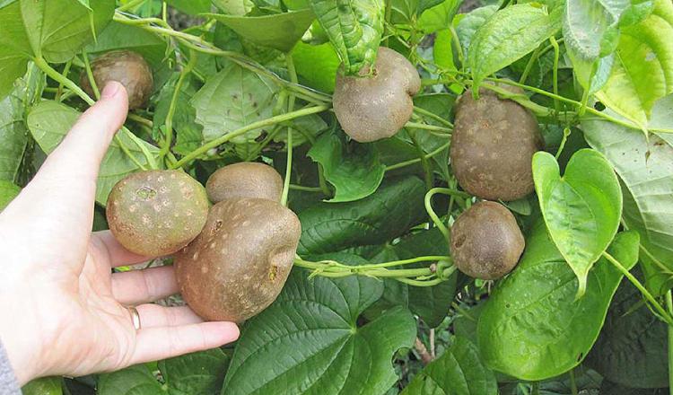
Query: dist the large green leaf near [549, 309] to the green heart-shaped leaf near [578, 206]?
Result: 7.4 centimeters.
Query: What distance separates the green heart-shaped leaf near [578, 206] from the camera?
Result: 69.2 centimeters.
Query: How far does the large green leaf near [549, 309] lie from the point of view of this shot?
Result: 72.1 centimeters.
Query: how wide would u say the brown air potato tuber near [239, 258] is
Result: 9.2 centimeters.
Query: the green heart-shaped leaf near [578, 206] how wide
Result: 5.0 centimeters.
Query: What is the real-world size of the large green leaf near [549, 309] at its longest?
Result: 12.9 centimeters.
